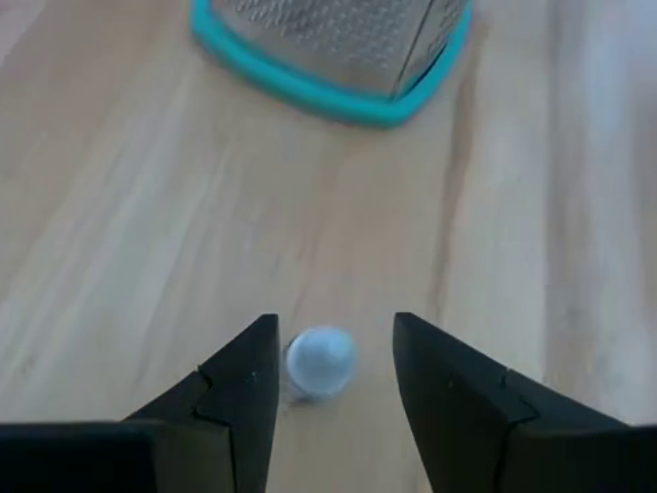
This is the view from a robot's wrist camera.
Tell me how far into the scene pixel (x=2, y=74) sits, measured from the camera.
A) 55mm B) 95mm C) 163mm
C)

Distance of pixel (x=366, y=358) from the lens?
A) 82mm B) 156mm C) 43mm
B)

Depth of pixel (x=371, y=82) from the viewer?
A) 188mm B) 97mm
A)

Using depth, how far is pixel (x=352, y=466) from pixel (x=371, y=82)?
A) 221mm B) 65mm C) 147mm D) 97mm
C)

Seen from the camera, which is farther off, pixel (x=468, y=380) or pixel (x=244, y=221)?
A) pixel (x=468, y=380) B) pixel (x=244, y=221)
B)

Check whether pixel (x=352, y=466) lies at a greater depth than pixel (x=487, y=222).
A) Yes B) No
B)

